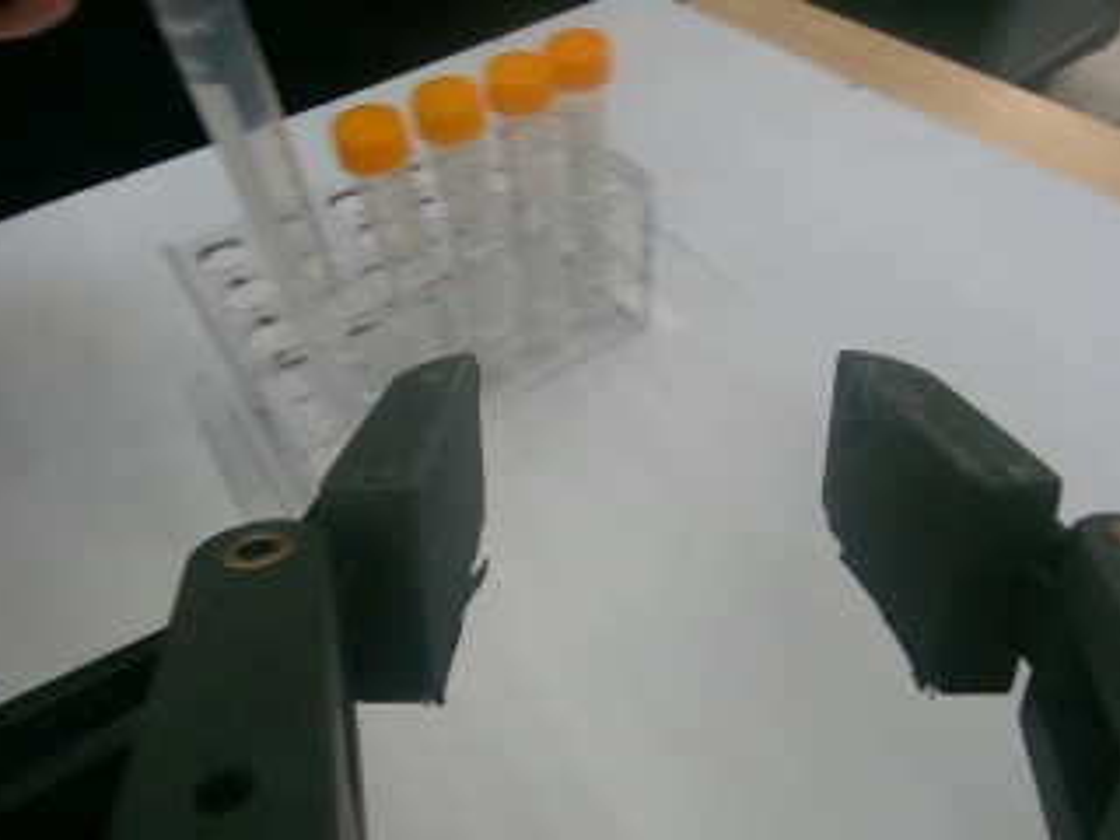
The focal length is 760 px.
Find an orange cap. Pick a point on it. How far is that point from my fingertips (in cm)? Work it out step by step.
Where the fingertips would meet: at (661, 464), depth ~ 11.2 cm
Orange cap: at (372, 141), depth ~ 20.6 cm
Ahead = object depth - fingertip depth = 20.6 - 11.2 = 9.4 cm
Right of the fingertips ~ -7.1 cm
Down from the fingertips ~ -8.2 cm
Distance = sqrt(ahead**2 + right**2 + down**2) = sqrt(9.4**2 + (-7.1)**2 + (-8.2)**2) = 14.4 cm
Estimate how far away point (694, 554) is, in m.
0.255
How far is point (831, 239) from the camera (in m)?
0.357
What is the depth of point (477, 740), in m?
0.219
